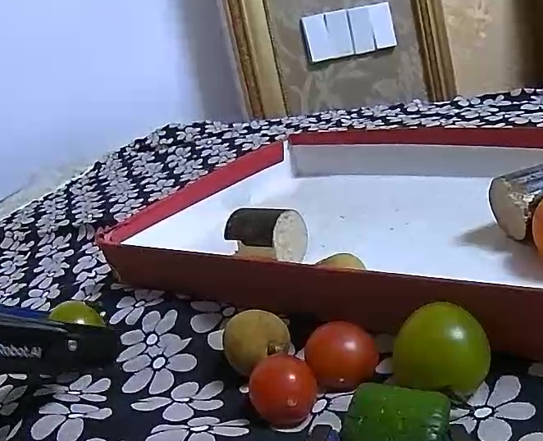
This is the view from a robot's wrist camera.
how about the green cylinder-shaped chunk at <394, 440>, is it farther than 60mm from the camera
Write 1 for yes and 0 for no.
1

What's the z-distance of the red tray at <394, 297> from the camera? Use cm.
22.9cm

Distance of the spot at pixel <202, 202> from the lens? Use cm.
43.9cm

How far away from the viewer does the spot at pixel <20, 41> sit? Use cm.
108.5cm

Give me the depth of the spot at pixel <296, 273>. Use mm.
258mm

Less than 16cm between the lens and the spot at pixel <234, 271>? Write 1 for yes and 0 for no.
0

